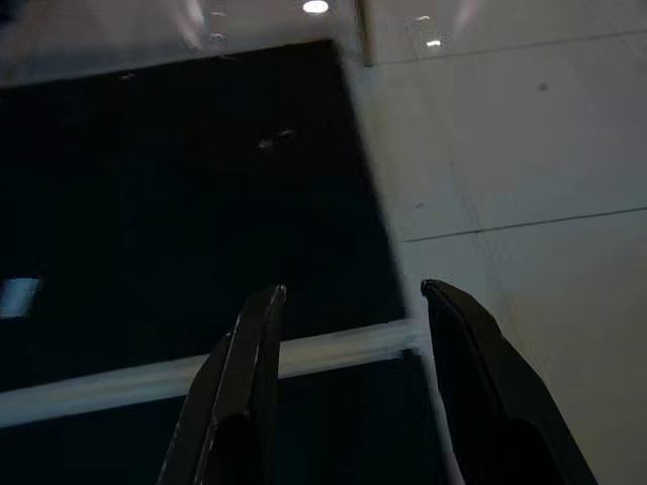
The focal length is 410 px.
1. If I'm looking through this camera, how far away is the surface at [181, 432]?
6.6 cm
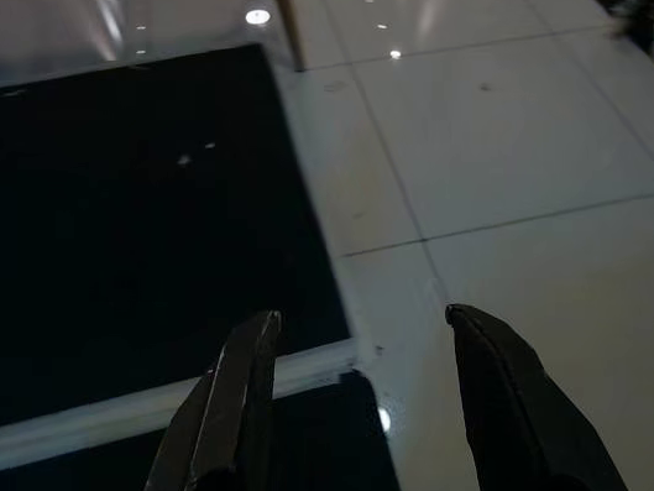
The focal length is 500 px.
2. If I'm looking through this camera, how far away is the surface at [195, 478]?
6.6 cm
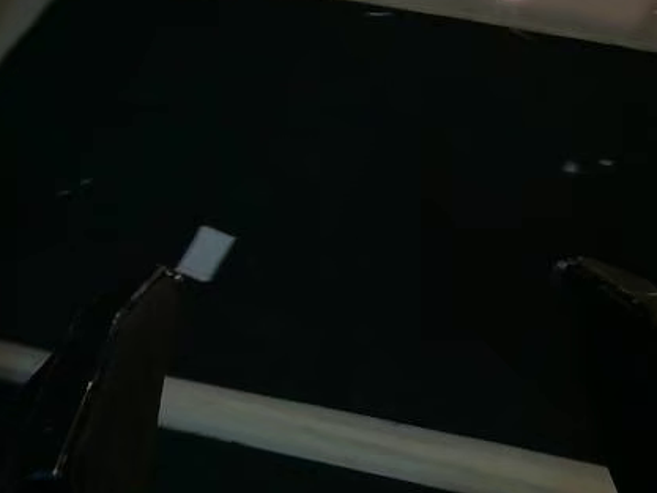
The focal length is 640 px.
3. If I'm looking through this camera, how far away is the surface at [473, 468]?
80.8 cm
